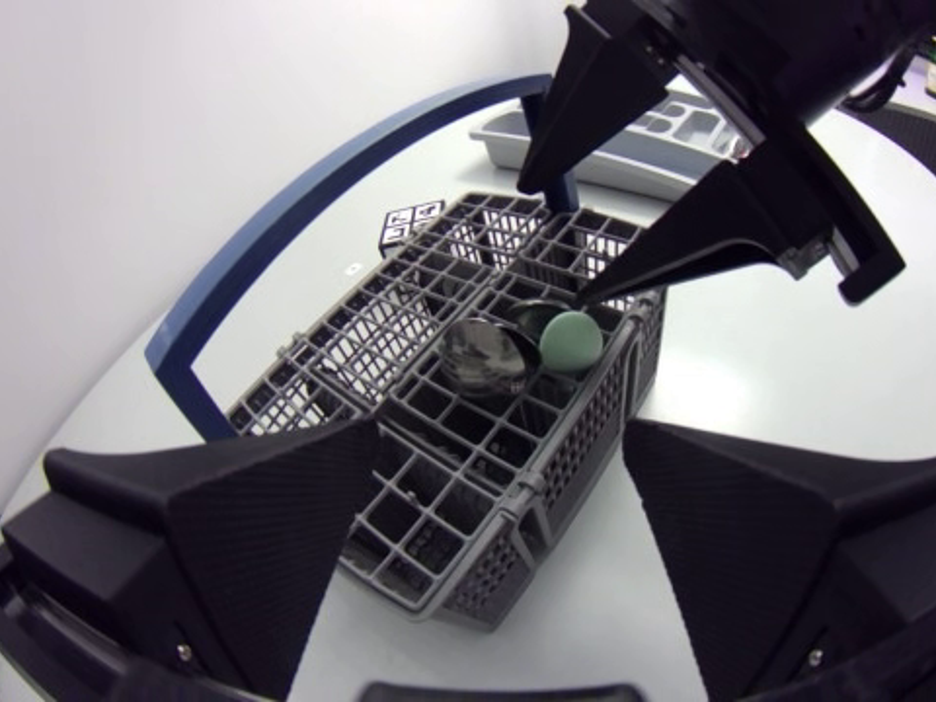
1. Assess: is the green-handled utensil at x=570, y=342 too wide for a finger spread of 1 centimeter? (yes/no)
Yes.
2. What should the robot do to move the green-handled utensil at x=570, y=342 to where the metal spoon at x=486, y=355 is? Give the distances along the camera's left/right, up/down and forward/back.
3.1 centimeters to the left, 0.5 centimeters down, 0.1 centimeters back.
